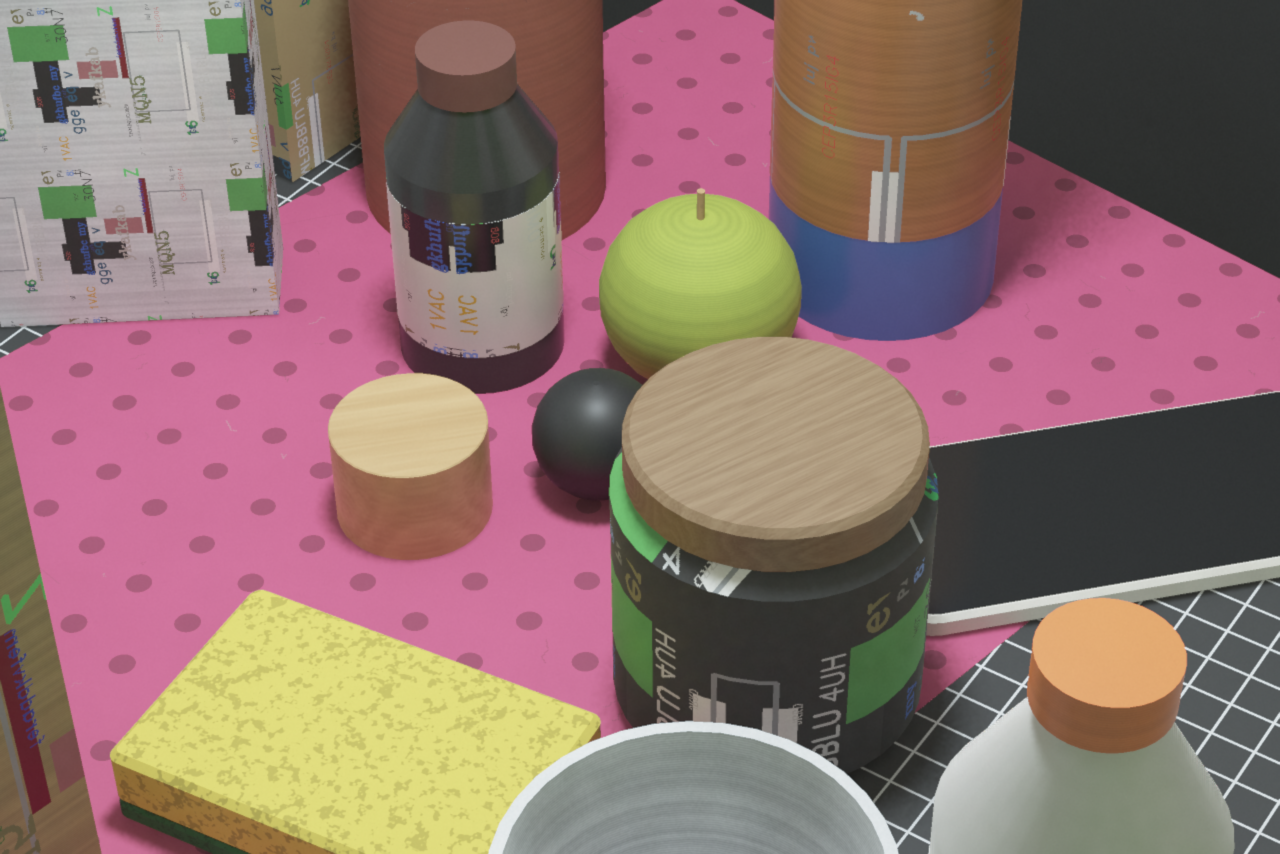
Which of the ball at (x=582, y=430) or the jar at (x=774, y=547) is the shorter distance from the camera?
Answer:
The jar
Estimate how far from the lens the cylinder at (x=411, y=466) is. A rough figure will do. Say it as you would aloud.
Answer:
Seventy-six centimetres
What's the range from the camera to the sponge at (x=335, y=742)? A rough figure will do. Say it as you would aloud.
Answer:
Sixty-nine centimetres
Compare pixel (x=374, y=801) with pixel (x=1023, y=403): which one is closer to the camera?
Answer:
Pixel (x=374, y=801)
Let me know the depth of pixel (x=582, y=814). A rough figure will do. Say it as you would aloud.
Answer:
Sixty-one centimetres
